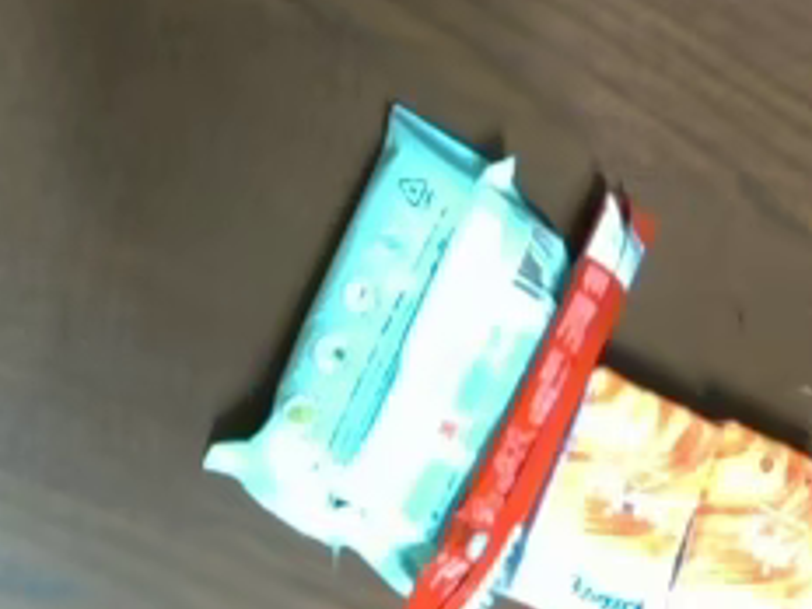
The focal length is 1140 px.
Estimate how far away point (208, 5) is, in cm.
35.1
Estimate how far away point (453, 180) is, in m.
0.350
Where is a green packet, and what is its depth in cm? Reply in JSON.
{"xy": [435, 302], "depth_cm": 33.8}
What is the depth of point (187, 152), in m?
0.344
